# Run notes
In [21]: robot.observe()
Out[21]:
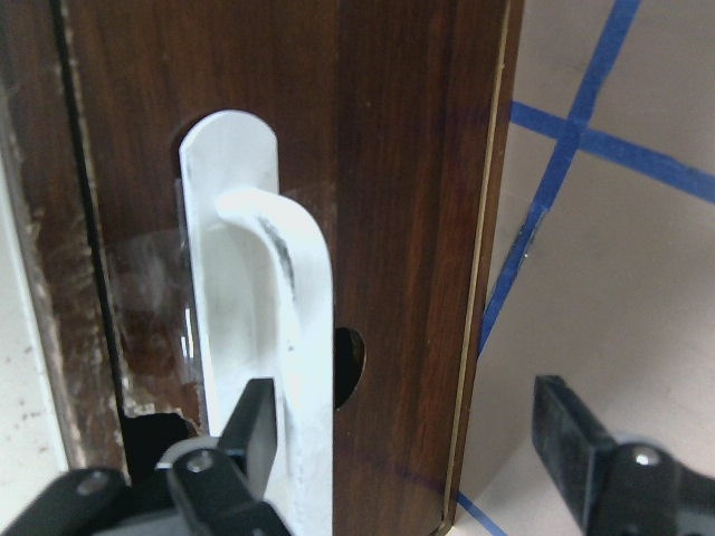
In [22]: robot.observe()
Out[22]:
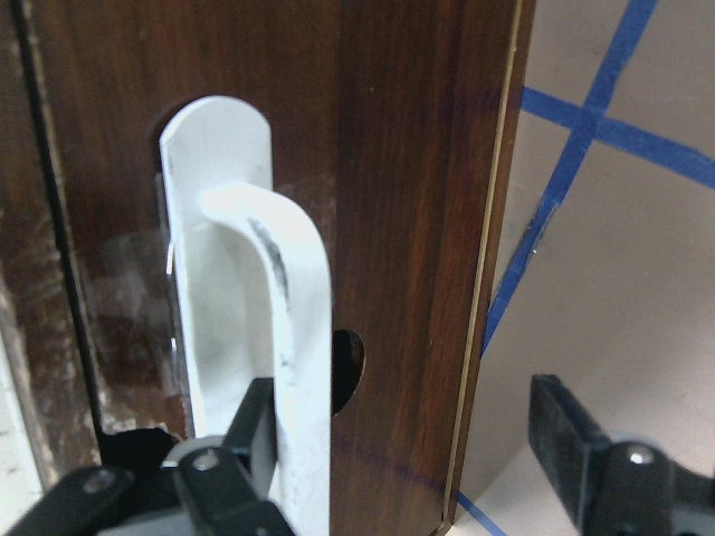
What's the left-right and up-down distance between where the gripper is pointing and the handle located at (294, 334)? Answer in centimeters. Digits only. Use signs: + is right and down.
[-3, -3]

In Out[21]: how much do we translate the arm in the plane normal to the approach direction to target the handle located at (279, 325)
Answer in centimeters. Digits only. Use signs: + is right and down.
[-3, -3]

